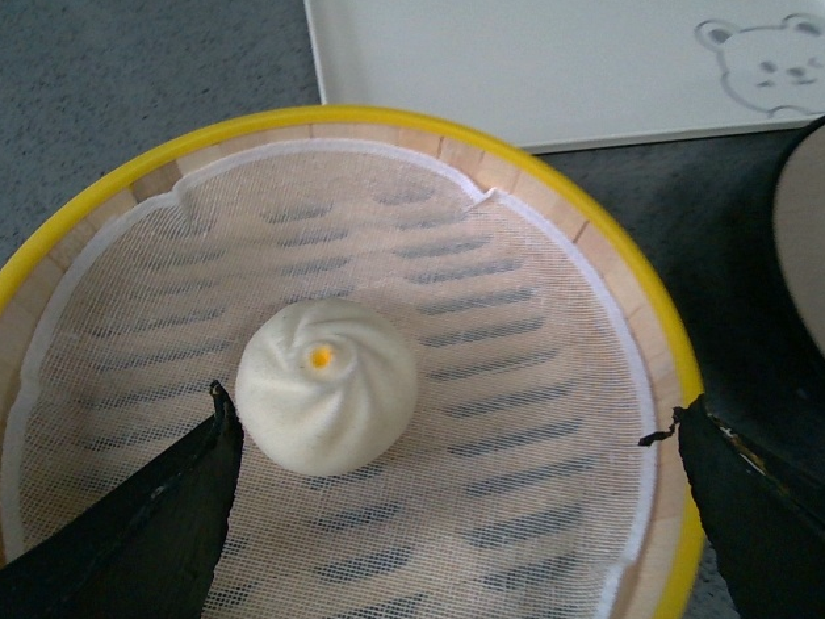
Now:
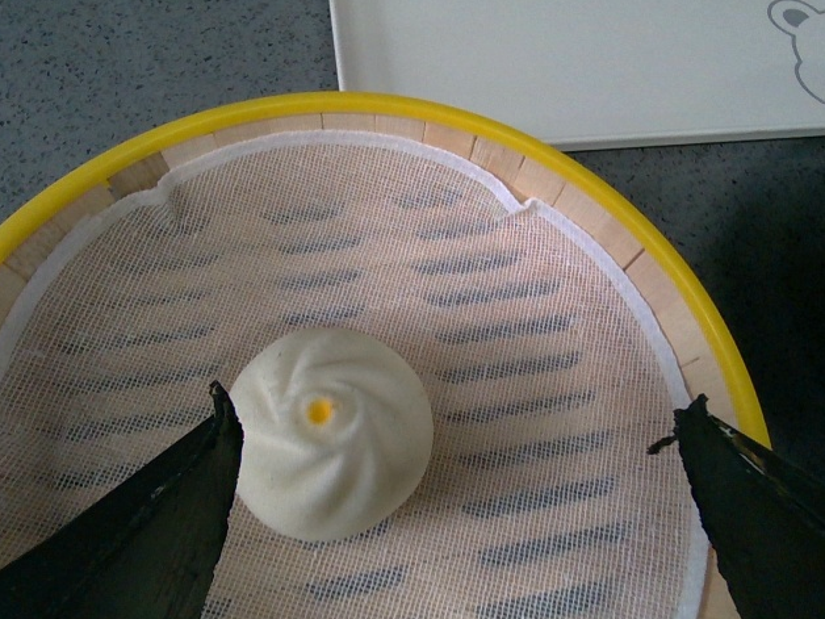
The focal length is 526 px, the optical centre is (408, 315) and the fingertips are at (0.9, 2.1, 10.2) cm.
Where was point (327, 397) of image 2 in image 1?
[326, 345]
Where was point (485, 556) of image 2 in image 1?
[469, 488]
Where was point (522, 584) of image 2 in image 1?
[502, 509]
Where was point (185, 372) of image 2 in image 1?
[201, 348]
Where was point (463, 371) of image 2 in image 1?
[442, 336]
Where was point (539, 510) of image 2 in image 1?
[514, 448]
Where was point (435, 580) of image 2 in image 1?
[427, 509]
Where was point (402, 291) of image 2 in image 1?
[386, 272]
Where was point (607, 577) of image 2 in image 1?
[576, 500]
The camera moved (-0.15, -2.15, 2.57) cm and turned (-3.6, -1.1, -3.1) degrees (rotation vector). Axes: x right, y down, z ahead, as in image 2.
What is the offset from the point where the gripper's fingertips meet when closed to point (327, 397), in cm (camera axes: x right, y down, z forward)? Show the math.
In image 1: (326, 345)
Lens distortion: small
Corrected for the turn = (326, 345) rotated by (3.6, 1.1, 3.1) degrees = (336, 308)
Disparity in y = 308 − 397 = -89 px
Pixels from centre = 308 − 315 = -7 px
Depth = (focal length × move down − pixels from centre × move ahead) ÷ disparity = (526 × (-2.15) − (-7) × 2.57) ÷ (-89) = (-1130.9 − (-17.99)) ÷ (-89) = -1112.91 ÷ (-89) = 12.5 cm
Right of the camera = (x − centre x) × depth ÷ focal length = (327 − 408) × 12.5 ÷ 526 = -1.9 cm
Down from the camera = (y − centre y) × depth ÷ focal length = (397 − 315) × 12.5 ÷ 526 = 1.9 cm
Offset = (right, down, depth) − fingertips = (-1.9, 1.9, 12.5) − (0.9, 2.1, 10.2) = (-2.8, -0.2, 2.3) cm
Between the fingers? no
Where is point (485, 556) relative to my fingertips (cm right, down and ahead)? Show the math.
In image 1: (469, 488)
Lens distortion: small
Corrected for the turn = (469, 488) rotated by (3.6, 1.1, 3.1) degrees = (470, 456)
Disparity in y = 456 − 556 = -100 px
Pixels from centre = 456 − 315 = 141 px
Depth = (focal length × move down − pixels from centre × move ahead) ÷ disparity = (526 × (-2.15) − 141 × 2.57) ÷ (-100) = (-1130.9 − 362.37) ÷ (-100) = -1493.27 ÷ (-100) = 14.9 cm
Right of the camera = (x − centre x) × depth ÷ focal length = (485 − 408) × 14.9 ÷ 526 = 2.2 cm
Down from the camera = (y − centre y) × depth ÷ focal length = (556 − 315) × 14.9 ÷ 526 = 6.8 cm
Offset = (right, down, depth) − fingertips = (2.2, 6.8, 14.9) − (0.9, 2.1, 10.2) = (1.3, 4.7, 4.7) cm
Between the fingers? no
